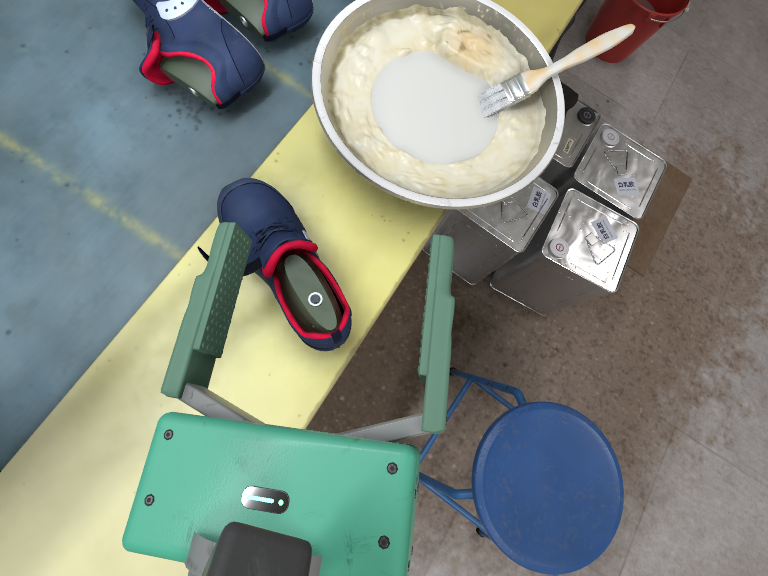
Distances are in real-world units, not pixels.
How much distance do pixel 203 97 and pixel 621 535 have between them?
1.581 meters

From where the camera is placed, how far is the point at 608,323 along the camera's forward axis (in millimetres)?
1419

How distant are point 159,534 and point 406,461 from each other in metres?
0.099

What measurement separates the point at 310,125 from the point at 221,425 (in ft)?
1.766

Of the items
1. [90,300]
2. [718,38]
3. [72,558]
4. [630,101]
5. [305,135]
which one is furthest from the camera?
[718,38]

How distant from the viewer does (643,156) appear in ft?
3.872

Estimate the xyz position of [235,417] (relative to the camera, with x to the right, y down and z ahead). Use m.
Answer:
(-0.067, 0.059, 0.184)

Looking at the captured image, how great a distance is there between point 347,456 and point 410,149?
0.474 meters

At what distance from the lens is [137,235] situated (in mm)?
546

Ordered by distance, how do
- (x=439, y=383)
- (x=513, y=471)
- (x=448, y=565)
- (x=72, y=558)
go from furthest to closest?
(x=448, y=565) → (x=513, y=471) → (x=72, y=558) → (x=439, y=383)

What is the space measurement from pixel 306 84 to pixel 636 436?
1.429 metres

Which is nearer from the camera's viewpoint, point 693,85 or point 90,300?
point 90,300

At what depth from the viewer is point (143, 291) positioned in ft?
1.740

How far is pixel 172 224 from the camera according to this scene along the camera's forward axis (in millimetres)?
556

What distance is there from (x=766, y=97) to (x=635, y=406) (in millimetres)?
1545

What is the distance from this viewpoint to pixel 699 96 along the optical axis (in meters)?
1.729

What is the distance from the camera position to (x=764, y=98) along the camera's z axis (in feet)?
5.836

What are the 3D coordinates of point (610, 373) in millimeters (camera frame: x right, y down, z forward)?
(766, 289, 1376)

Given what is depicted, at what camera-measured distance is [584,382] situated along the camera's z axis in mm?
1356

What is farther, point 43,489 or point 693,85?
point 693,85

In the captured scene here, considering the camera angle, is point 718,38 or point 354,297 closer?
point 354,297

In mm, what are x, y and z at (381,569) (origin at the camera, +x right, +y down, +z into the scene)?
(-1, 99, 143)

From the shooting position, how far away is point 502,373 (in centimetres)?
132.4
